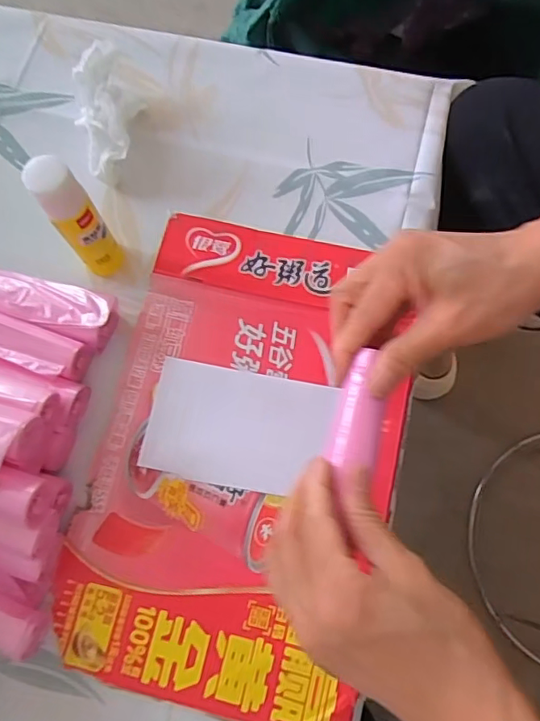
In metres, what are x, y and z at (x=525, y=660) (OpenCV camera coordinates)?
(0.338, 0.397, 0.723)

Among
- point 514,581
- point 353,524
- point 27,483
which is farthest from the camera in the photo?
point 514,581

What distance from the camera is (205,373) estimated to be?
38.8 cm

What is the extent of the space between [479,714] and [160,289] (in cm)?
31.5

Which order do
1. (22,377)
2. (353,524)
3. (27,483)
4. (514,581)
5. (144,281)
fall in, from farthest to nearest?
1. (514,581)
2. (144,281)
3. (22,377)
4. (27,483)
5. (353,524)

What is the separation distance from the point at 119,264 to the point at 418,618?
0.312 m

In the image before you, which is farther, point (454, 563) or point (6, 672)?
point (454, 563)

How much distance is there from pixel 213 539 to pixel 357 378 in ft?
0.483

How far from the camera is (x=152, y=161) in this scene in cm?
43.6

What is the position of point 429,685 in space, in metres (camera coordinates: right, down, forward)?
(0.065, 0.133, 0.224)

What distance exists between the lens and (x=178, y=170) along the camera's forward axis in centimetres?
43.4

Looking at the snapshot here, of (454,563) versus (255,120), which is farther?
(454,563)

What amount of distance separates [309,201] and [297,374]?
0.139 meters

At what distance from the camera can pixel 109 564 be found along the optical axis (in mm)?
354

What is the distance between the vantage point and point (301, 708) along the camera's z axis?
0.329 meters

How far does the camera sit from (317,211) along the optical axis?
421 millimetres

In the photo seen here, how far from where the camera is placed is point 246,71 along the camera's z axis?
0.456 metres

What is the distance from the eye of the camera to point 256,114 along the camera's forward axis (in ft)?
1.454

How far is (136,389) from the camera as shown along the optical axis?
0.386 metres

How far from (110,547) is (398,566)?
19.8cm

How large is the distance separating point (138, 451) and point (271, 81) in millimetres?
317

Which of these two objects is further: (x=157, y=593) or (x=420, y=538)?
(x=420, y=538)

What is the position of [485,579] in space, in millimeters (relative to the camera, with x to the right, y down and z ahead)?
(302, 306, 763)
